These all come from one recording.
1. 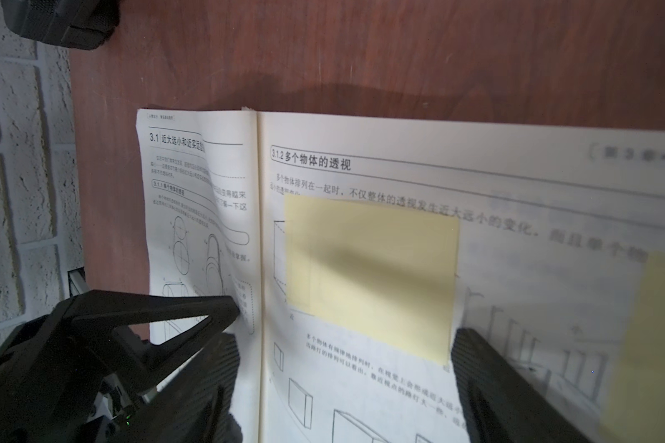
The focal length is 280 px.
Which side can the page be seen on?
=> Left
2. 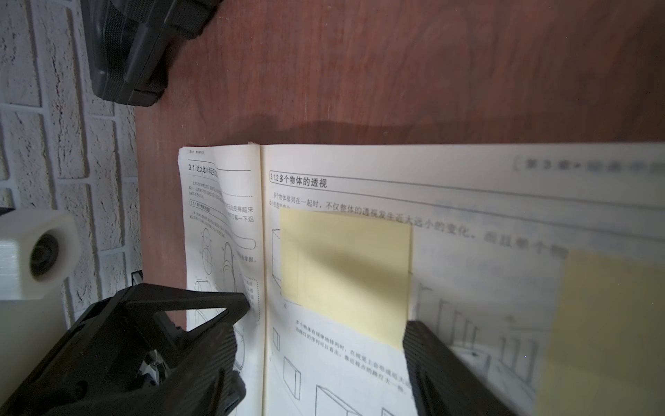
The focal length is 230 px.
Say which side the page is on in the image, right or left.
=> Right
